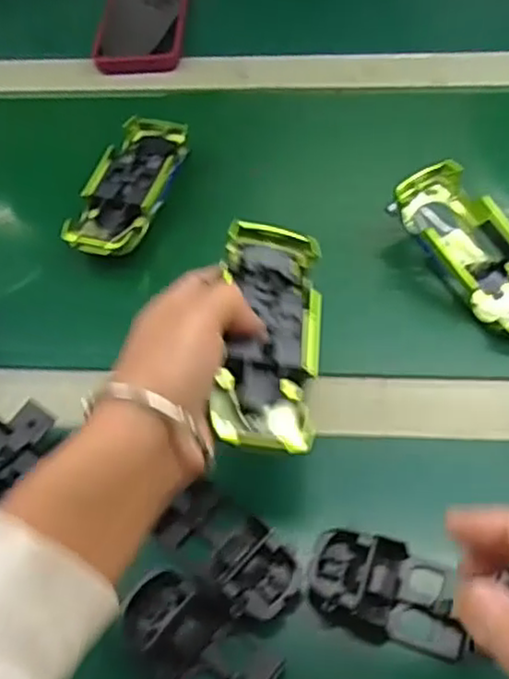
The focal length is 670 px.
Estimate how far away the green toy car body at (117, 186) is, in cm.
53.0
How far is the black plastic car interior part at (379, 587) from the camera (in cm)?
34.5
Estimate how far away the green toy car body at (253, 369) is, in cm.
37.3
